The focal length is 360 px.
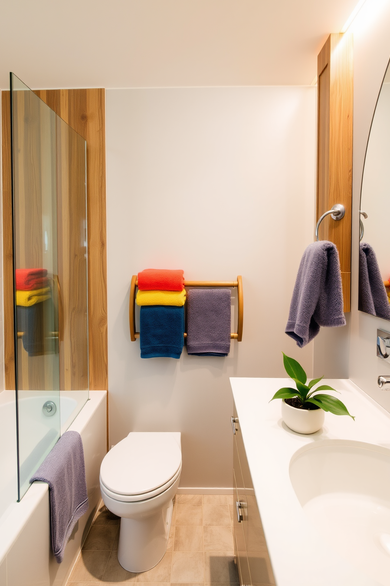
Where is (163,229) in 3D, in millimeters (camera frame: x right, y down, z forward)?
(-176, -362, 2030)

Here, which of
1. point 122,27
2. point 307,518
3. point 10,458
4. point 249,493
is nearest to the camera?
point 307,518

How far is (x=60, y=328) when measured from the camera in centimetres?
166

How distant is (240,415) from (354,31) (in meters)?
1.61

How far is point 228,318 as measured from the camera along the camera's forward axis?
1990 mm

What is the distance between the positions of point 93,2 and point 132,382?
1804mm

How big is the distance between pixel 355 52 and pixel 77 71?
4.36 ft

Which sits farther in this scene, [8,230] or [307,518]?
[8,230]

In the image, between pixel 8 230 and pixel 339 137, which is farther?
pixel 8 230

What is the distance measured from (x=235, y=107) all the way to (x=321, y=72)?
0.48 metres

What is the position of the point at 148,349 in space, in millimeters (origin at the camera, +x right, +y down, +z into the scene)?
(-255, 306, 1977)

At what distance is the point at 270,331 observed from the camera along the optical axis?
207cm

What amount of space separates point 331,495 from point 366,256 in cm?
82

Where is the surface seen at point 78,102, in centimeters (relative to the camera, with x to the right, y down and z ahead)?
(-65, -106, 198)

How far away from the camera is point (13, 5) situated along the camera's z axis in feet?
4.50

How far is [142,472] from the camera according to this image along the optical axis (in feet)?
5.33

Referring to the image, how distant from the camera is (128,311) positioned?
208 cm

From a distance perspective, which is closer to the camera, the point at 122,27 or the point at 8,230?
the point at 122,27

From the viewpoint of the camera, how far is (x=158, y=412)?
2.12 meters

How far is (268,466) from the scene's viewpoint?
0.98m

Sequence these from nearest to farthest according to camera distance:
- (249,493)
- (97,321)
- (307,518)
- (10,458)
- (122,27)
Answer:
(307,518) < (249,493) < (122,27) < (10,458) < (97,321)

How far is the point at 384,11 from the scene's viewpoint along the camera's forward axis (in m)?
1.22

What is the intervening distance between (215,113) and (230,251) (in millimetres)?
770
